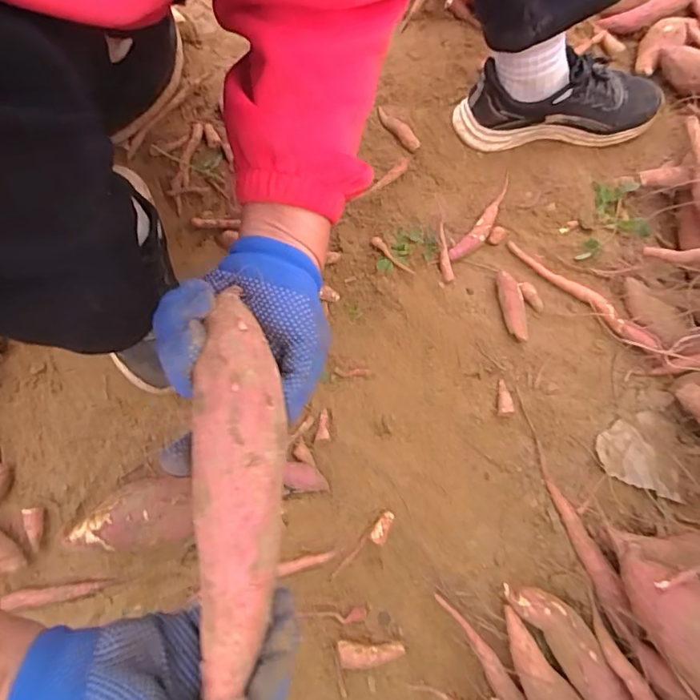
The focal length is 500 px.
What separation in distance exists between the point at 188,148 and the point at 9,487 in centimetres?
43.5

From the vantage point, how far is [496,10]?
49.1 cm

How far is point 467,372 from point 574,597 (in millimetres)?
237

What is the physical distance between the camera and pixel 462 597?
46.6 centimetres

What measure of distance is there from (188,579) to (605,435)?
0.440 m

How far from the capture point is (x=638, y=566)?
0.408 metres

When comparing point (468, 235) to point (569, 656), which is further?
point (468, 235)

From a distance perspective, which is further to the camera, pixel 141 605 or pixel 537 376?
pixel 537 376

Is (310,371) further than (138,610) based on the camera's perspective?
No

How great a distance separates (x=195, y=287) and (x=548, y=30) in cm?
46.4

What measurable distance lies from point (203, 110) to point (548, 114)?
43.5 cm

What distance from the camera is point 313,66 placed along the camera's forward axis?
0.311 meters

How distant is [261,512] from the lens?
0.259 m

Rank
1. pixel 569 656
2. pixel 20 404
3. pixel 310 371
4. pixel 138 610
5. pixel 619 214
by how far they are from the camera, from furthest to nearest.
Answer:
pixel 619 214
pixel 20 404
pixel 138 610
pixel 569 656
pixel 310 371

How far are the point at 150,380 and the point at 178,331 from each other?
0.256m

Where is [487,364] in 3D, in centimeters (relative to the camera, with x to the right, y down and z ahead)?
(15.2, 1.6, 55.5)

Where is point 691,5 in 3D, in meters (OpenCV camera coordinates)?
(0.463, -0.467, 0.678)

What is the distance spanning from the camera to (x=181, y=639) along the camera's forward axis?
280mm

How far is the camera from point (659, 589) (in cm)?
38.7

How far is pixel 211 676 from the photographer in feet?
0.808

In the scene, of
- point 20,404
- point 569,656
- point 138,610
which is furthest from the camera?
point 20,404

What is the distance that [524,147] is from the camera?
66.1 centimetres

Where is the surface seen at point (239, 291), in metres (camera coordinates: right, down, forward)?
(-0.072, -0.039, 0.329)
